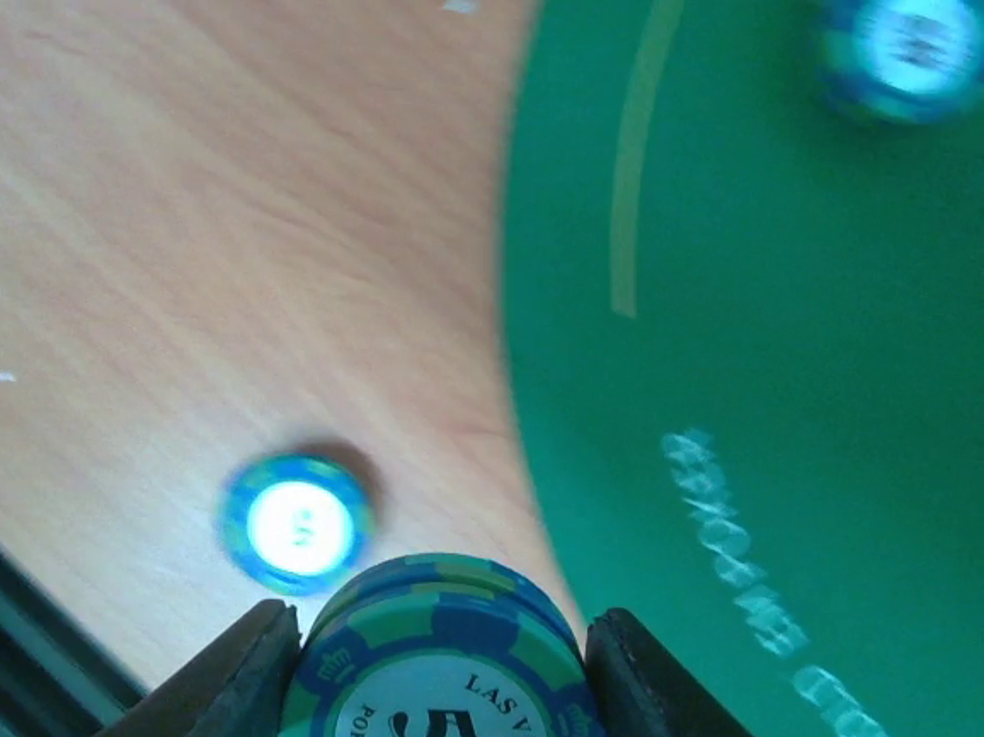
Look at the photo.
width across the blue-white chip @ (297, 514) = 4.2 cm.
